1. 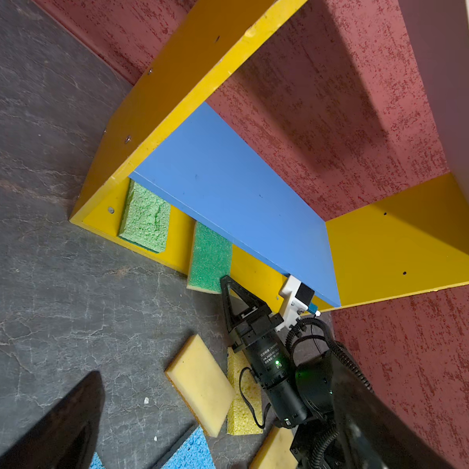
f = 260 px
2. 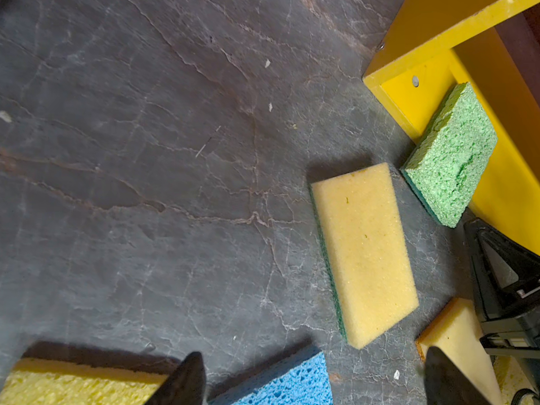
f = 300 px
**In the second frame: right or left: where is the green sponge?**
right

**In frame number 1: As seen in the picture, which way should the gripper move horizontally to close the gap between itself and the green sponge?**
left

